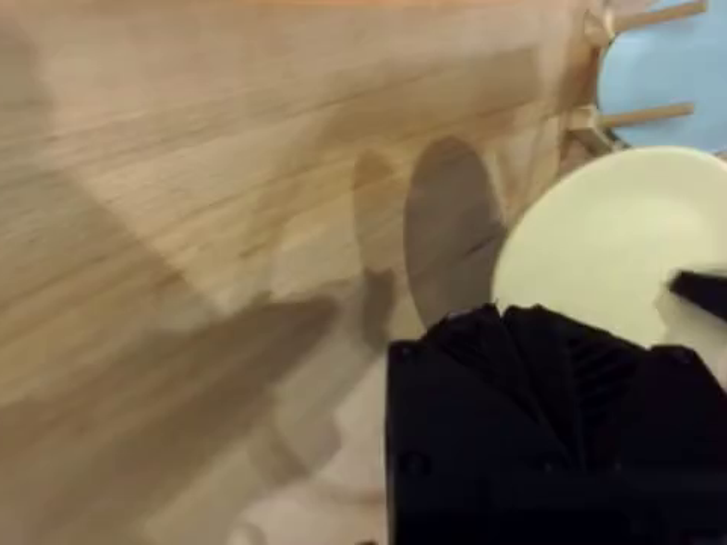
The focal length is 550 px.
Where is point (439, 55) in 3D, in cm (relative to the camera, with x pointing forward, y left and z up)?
(26.2, -3.6, 10.3)

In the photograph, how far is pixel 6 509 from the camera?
150 mm

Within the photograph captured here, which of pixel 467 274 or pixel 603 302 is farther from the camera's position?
pixel 467 274

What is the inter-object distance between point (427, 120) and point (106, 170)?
0.151 metres

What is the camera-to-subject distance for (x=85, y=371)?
16.0cm

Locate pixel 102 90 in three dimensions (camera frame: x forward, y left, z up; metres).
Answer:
(0.154, 0.072, 0.050)

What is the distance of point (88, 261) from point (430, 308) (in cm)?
16.2

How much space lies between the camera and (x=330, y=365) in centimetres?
22.8

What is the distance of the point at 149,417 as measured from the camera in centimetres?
17.5

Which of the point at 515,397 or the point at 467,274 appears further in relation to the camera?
the point at 467,274

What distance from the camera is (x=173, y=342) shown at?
0.584 ft

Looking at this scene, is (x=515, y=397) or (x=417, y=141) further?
(x=417, y=141)

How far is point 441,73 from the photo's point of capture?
264 mm

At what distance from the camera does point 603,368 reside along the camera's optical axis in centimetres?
15.7

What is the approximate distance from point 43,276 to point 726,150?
1.185 feet

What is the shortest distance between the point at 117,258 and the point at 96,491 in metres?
0.070

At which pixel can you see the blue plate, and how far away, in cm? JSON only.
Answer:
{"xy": [705, 68], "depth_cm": 34.3}

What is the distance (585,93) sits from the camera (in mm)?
383
